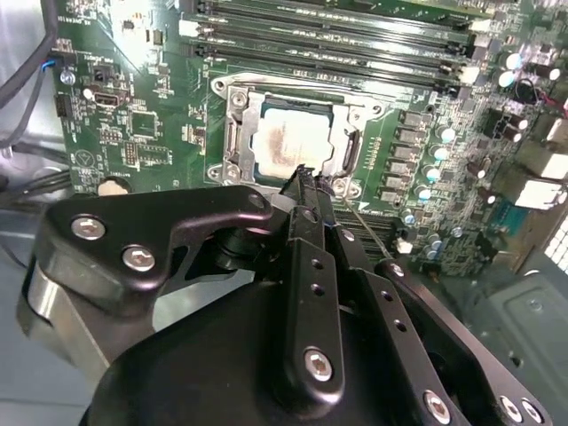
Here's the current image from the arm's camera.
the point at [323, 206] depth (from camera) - 14.1 centimeters
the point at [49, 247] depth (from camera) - 6.5 centimeters
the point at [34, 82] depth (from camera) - 21.6 centimeters
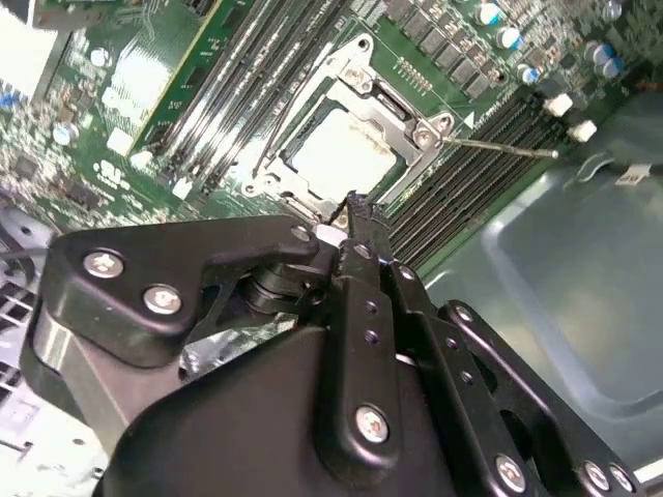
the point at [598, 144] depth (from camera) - 20.6 centimeters
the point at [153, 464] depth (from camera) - 5.0 centimeters
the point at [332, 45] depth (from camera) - 19.0 centimeters
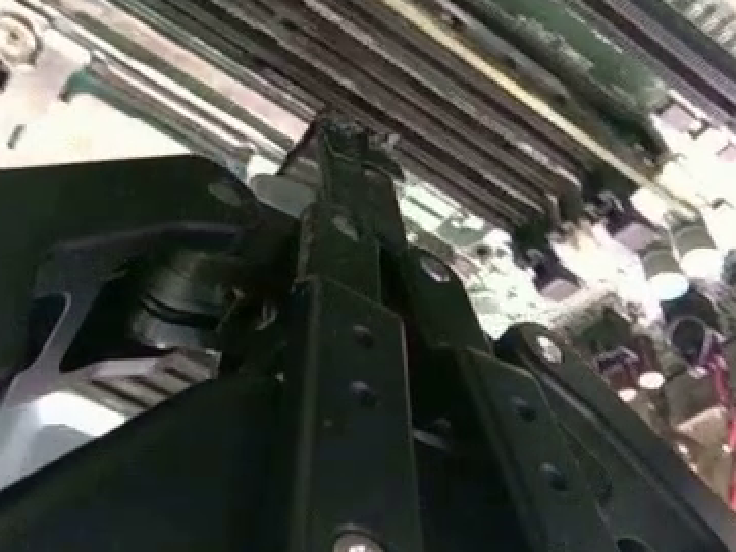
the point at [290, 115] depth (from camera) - 16.7 centimeters
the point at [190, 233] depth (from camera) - 10.1 centimeters
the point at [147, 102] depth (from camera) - 16.2 centimeters
